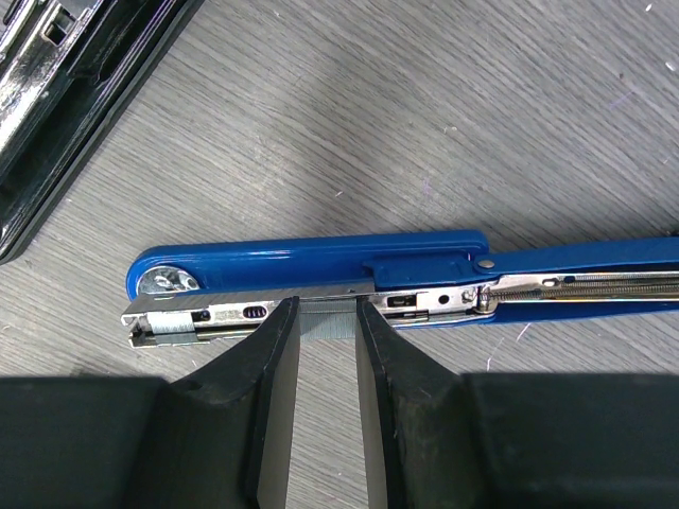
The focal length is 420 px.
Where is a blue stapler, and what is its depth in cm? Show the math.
Location: (204, 292)
Edge pixels: (397, 234), (403, 327)
Size in the image = √((403 − 397)² + (327 − 234)²) = 93 px
Real size ≈ 3.7 cm
Depth = focal length × real size / size in the image = 420 × 3.7 / 93 = 16.7 cm
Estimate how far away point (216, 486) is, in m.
0.06
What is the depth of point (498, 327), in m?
0.19
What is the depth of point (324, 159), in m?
0.16
